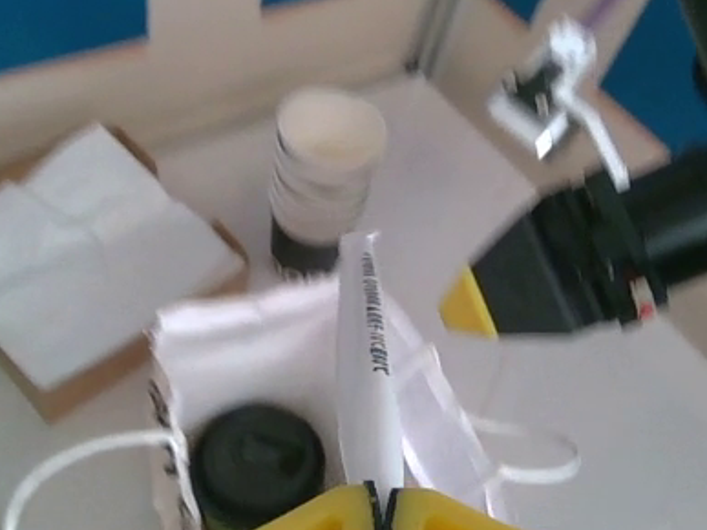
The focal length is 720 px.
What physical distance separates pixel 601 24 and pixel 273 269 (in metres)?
0.439

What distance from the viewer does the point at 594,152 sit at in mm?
829

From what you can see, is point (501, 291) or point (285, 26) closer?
point (501, 291)

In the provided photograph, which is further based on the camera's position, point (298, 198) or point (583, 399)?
point (583, 399)

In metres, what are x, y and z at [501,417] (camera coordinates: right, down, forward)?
(0.138, 0.142, 0.667)

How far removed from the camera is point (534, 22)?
83.0 centimetres

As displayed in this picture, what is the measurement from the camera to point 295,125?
57.6 centimetres

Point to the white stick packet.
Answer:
(360, 353)

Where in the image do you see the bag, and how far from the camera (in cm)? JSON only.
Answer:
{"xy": [229, 344], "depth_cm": 41.2}

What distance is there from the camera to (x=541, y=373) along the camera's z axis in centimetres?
70.6

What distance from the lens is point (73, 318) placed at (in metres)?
0.592

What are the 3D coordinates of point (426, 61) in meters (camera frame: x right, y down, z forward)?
(0.099, -0.274, 0.962)

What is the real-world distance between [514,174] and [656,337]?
9.98 inches

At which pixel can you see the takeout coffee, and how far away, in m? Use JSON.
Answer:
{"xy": [258, 463], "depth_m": 0.462}

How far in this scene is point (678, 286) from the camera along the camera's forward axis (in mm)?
306

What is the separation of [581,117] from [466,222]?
1.622 ft

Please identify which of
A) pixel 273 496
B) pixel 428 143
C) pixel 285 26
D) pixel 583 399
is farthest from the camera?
pixel 428 143

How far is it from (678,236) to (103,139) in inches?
21.82

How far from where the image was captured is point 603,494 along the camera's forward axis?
2.105ft

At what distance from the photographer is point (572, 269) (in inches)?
11.93
